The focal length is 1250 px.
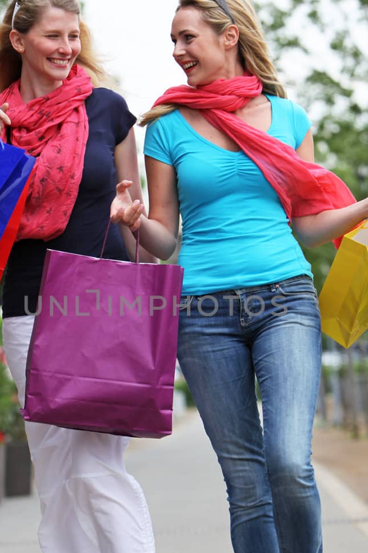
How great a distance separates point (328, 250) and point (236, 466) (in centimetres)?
2253

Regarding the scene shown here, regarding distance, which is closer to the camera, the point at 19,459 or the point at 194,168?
the point at 194,168

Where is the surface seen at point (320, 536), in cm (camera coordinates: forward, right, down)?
(385, 42, 80)

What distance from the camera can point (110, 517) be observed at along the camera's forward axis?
3.88 metres

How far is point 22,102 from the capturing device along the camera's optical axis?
4138mm

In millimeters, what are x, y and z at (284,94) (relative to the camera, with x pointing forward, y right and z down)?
(4281, 342, -617)

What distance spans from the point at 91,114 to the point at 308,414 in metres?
1.19

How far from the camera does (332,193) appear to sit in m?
4.11

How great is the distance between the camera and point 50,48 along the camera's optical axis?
4030 mm

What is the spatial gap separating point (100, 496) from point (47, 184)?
0.98 meters

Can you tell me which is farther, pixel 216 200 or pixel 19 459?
pixel 19 459

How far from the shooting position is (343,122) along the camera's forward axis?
21.4 metres

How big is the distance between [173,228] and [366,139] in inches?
713

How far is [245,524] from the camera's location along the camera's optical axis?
3877 mm

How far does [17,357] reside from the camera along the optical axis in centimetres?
398

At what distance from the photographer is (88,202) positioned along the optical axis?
400 cm

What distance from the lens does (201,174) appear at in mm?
3934

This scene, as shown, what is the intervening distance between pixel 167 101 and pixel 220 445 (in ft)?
3.67

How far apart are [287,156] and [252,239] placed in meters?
0.28

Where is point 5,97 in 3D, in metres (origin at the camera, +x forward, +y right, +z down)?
(4.17, -0.59, -0.59)
